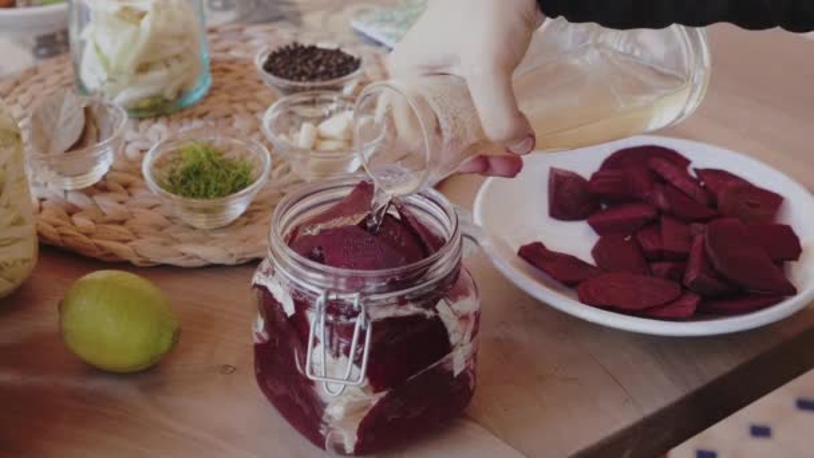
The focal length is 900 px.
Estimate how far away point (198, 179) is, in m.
0.839
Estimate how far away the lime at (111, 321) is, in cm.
63.0
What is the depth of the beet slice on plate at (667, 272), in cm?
74.2
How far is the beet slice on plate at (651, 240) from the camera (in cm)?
77.7
